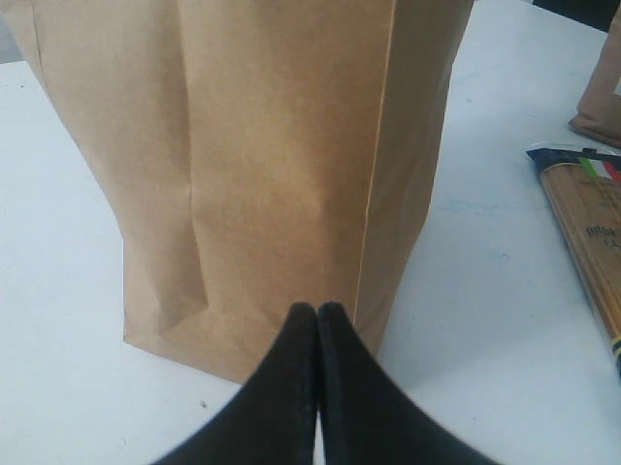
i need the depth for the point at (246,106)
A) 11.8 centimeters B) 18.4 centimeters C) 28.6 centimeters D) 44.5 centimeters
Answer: B
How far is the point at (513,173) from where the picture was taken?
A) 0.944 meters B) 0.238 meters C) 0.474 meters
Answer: C
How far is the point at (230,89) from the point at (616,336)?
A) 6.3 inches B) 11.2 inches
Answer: B
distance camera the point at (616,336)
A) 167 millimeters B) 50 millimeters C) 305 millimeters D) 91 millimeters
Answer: C
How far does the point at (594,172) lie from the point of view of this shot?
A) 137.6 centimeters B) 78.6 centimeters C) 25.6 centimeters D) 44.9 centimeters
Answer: D
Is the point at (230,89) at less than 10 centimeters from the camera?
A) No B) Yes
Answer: A
